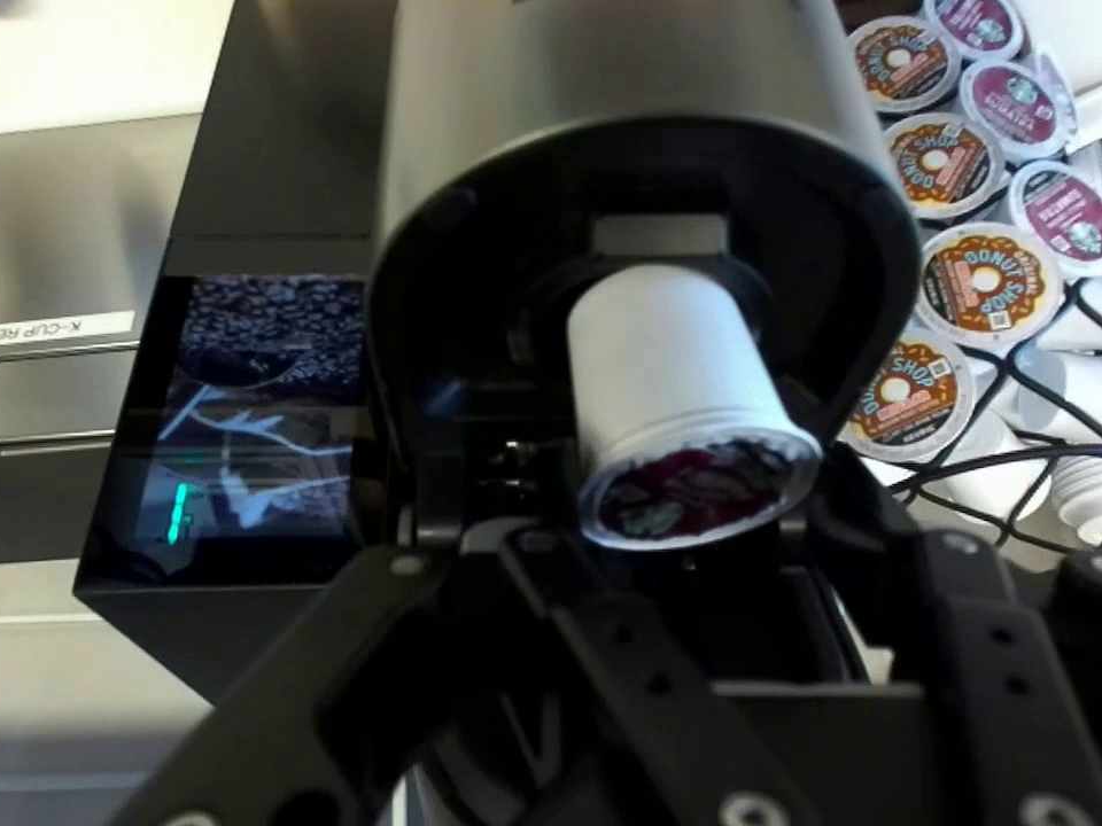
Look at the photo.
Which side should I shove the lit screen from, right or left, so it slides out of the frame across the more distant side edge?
left
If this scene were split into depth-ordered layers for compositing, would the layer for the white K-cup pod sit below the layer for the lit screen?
no
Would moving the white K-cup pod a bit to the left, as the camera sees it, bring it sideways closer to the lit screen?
yes
